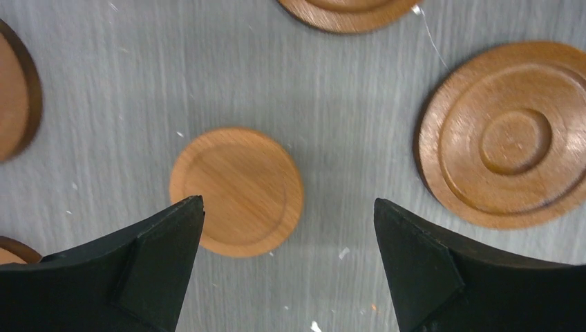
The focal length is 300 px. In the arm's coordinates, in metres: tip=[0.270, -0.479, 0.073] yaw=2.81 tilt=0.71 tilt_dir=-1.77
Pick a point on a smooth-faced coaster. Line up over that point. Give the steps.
Smooth-faced coaster: at (343, 16)
Going straight down, the gripper lands at: (296, 184)
Offset right in the image: about 0.026 m
Offset up in the image: about 0.097 m
Image right, in the arm's axes = (cos(yaw), sin(yaw)) = (cos(2.81), sin(2.81)) = (-0.946, 0.326)
Image up, in the arm's axes = (-sin(yaw), cos(yaw)) = (-0.326, -0.946)
Move = offset right * image right + offset up * image up = 0.026 * (-0.946, 0.326) + 0.097 * (-0.326, -0.946) = (-0.056, -0.083) m
New position = tip + move = (0.270, -0.479) + (-0.056, -0.083) = (0.214, -0.562) m
Distance to move = sqrt((-0.056)^2 + (-0.083)^2) = 0.100 m
Lined up before moving (within 0.02 m)? 0.100 >= 0.02, so no
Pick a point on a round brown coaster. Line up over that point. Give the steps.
Round brown coaster: at (503, 131)
Going straight down, the gripper lands at: (296, 184)
Offset right in the image: about 0.123 m
Offset up in the image: about 0.034 m
Image right, in the arm's axes = (cos(yaw), sin(yaw)) = (cos(2.81), sin(2.81)) = (-0.946, 0.326)
Image up, in the arm's axes = (-sin(yaw), cos(yaw)) = (-0.326, -0.946)
Move = offset right * image right + offset up * image up = 0.123 * (-0.946, 0.326) + 0.034 * (-0.326, -0.946) = (-0.127, 0.008) m
New position = tip + move = (0.270, -0.479) + (-0.127, 0.008) = (0.143, -0.471) m
Distance to move = sqrt((-0.127)^2 + 0.008^2) = 0.127 m
Lined up before moving (within 0.02 m)? 0.127 >= 0.02, so no
